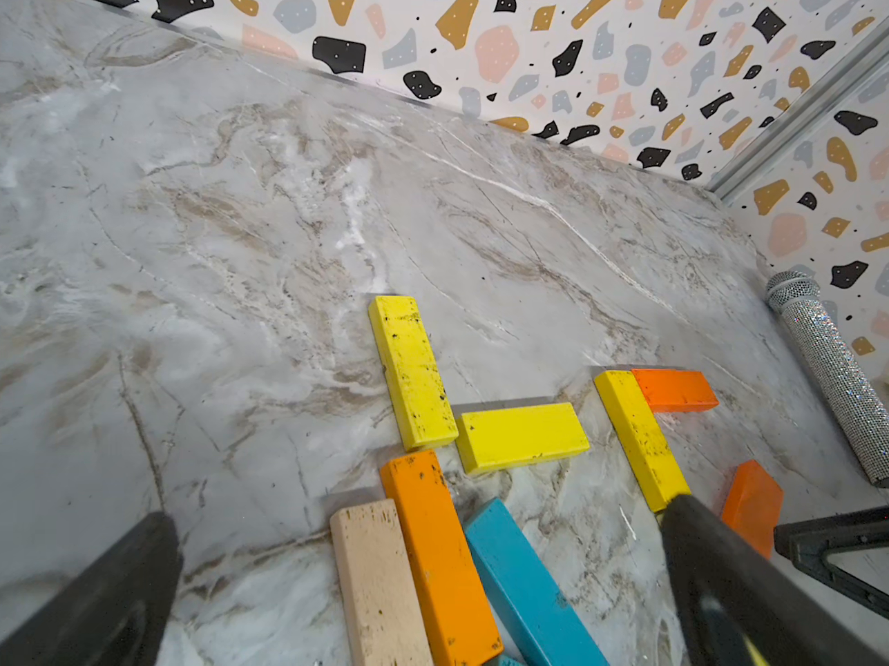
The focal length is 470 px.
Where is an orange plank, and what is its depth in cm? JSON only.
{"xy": [454, 604], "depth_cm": 20.8}
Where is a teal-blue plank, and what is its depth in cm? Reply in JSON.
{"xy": [546, 629], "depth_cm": 21.7}
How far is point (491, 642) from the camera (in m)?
0.205
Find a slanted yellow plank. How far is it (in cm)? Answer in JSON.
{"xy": [639, 431], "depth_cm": 32.2}
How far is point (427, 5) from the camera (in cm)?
46.4
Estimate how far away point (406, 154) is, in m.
0.430
